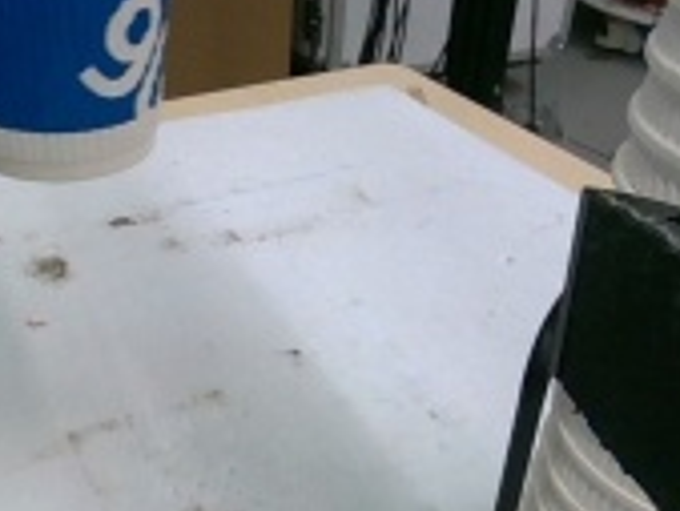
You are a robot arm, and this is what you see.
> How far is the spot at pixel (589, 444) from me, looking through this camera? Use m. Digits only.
0.239
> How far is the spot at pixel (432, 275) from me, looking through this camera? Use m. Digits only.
0.511
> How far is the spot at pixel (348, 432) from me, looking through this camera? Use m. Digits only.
0.390
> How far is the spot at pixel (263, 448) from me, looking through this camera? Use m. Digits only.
0.377
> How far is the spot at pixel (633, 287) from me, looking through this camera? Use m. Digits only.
0.107
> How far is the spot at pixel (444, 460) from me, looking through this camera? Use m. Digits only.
0.381
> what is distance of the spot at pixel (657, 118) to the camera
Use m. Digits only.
0.207
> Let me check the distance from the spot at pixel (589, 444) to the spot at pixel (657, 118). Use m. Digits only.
0.085
